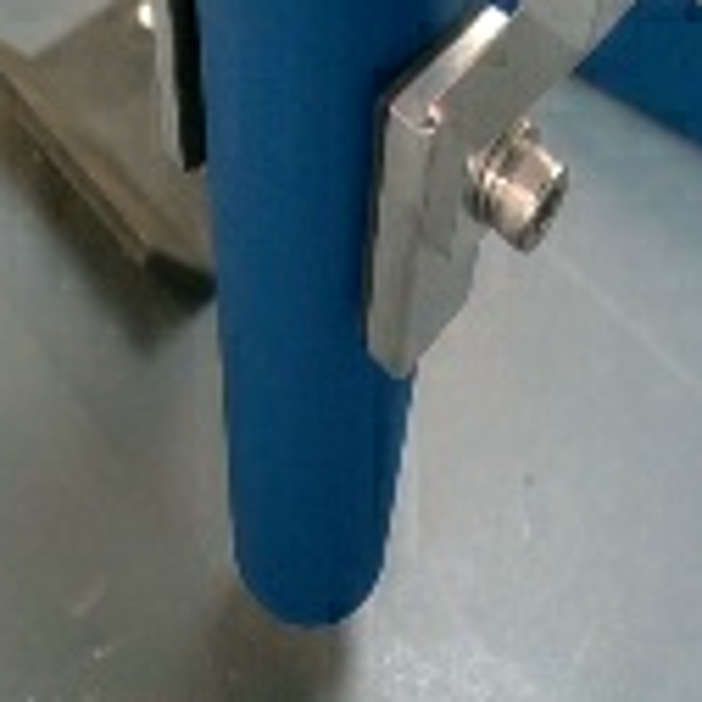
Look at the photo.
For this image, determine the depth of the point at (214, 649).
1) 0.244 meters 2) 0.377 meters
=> 1)
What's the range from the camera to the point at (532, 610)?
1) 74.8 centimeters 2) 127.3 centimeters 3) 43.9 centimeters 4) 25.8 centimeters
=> 4)
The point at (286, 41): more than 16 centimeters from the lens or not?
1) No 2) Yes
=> 1)
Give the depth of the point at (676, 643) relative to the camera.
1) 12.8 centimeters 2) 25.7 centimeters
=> 2)
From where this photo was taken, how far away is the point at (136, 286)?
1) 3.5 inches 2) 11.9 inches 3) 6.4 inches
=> 2)
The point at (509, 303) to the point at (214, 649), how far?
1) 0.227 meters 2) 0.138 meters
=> 2)
